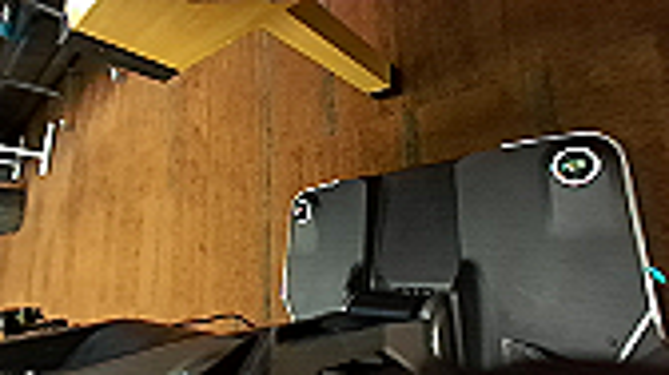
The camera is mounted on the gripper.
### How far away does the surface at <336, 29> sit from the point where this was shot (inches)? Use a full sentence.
Along the camera's viewing axis, the surface at <336, 29> is 31.7 inches out.

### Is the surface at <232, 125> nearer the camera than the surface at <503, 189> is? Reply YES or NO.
NO

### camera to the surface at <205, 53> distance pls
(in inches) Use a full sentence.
The image puts the surface at <205, 53> at a depth of 19.4 inches.

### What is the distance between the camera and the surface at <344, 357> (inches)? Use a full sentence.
In camera coordinates, the surface at <344, 357> has a depth of 15.2 inches.

